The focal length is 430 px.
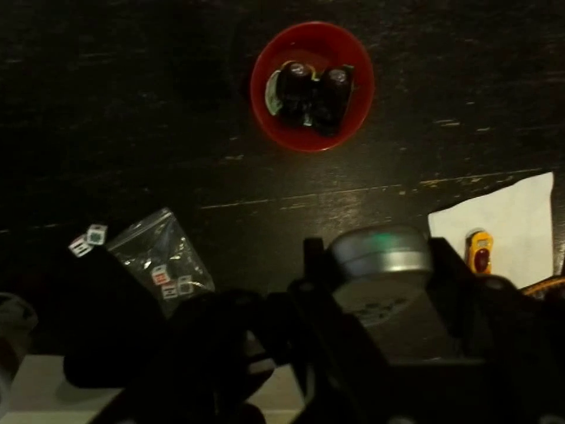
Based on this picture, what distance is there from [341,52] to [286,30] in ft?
0.190

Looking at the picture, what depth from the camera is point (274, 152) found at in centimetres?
47.6

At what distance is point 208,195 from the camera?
19.06 inches

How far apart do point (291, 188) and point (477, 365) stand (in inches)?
15.99

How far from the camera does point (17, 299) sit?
483 mm

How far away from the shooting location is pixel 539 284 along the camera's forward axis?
575 millimetres

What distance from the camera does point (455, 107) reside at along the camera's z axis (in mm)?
485

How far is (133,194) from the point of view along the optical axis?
0.472 meters

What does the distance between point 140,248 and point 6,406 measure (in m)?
0.186

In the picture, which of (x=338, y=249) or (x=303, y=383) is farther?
(x=338, y=249)

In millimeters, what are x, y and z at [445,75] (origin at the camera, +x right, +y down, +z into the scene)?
(180, -151, 470)

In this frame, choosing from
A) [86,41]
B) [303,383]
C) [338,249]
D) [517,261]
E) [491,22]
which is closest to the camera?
[303,383]

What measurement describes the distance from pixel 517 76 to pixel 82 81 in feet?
1.526

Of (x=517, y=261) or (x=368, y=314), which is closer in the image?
(x=368, y=314)

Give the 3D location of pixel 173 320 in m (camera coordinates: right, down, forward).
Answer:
(-0.131, 0.130, 0.521)

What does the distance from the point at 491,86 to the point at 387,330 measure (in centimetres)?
33.9

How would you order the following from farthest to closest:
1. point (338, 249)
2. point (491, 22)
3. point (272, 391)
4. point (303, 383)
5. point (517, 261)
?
point (517, 261) → point (272, 391) → point (491, 22) → point (338, 249) → point (303, 383)

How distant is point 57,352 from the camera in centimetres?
53.0

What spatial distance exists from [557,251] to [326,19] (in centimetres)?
43.1

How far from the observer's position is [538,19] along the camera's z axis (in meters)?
0.461

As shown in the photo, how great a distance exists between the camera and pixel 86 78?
426 millimetres

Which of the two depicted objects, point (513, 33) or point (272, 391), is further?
point (272, 391)

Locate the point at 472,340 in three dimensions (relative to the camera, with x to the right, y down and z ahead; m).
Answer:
(0.054, 0.036, 0.120)
